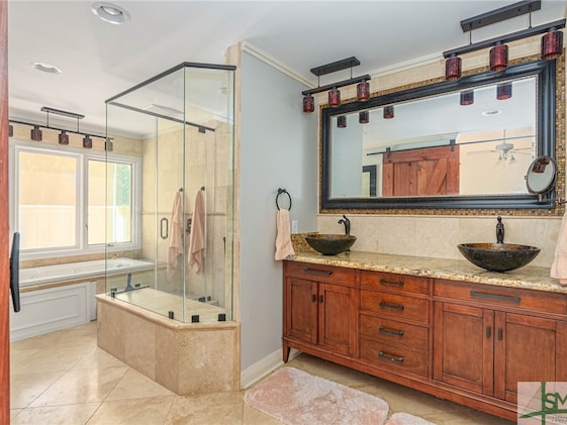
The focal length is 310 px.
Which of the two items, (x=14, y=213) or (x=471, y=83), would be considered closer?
(x=471, y=83)

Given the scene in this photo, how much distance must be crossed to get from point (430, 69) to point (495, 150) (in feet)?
2.78

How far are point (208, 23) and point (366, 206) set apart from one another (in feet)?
6.21

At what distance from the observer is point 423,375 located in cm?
198

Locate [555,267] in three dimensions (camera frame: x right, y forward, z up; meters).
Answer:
(1.43, 1.59, -0.29)

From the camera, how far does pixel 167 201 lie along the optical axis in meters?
2.82

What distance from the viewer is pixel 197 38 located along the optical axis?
7.50ft

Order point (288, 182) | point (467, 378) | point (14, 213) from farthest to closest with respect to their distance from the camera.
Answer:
point (14, 213), point (288, 182), point (467, 378)

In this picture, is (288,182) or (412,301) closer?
(412,301)

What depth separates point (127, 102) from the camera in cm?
303

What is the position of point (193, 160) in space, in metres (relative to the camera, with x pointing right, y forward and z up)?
(-0.71, 2.54, 0.42)

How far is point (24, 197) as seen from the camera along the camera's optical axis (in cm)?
389

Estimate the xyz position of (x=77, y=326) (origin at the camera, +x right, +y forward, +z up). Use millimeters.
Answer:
(-2339, 3688, -1301)

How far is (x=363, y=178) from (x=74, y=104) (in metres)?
3.27

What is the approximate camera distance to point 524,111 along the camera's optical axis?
212cm

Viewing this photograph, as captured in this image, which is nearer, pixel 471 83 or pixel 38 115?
pixel 471 83

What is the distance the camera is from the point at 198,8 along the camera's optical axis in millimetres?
1931

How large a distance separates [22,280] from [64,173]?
143 cm

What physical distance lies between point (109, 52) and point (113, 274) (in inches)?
78.5

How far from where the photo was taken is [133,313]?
264cm

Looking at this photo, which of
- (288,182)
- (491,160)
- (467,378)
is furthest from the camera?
(288,182)

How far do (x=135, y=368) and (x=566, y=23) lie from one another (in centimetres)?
391

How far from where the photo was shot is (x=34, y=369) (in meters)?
2.69
